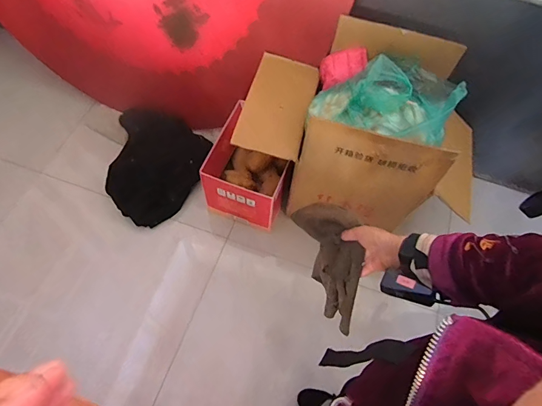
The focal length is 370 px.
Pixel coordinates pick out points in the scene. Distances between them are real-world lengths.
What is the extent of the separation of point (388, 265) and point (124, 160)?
1.089 m

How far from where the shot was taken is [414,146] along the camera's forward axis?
898mm

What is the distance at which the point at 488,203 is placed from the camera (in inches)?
60.55

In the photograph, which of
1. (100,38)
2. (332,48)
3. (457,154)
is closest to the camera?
(457,154)

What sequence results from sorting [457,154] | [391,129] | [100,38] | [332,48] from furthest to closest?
[100,38] → [332,48] → [391,129] → [457,154]

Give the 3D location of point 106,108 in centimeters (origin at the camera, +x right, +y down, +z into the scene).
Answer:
(-70.5, -40.4, 159.3)

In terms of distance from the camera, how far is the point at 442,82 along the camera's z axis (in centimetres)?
109.2

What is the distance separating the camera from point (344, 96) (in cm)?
107.1

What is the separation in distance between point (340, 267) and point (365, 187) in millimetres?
510

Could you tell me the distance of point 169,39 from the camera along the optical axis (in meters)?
1.289

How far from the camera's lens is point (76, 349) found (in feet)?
4.408

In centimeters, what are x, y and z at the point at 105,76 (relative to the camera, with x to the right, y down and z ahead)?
(-65.6, -50.2, 147.0)

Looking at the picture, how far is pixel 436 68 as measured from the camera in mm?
1108

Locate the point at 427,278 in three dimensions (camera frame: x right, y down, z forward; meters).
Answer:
(0.205, 0.099, 0.488)

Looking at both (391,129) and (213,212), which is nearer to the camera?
(391,129)

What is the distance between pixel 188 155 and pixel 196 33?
439mm

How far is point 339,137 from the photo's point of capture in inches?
36.76

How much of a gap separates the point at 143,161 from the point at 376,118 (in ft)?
2.730

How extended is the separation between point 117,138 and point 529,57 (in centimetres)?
152.5

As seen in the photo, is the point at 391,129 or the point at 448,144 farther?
the point at 448,144

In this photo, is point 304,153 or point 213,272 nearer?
point 304,153

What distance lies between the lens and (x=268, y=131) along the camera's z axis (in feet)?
3.675

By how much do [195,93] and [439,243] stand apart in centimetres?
114.6
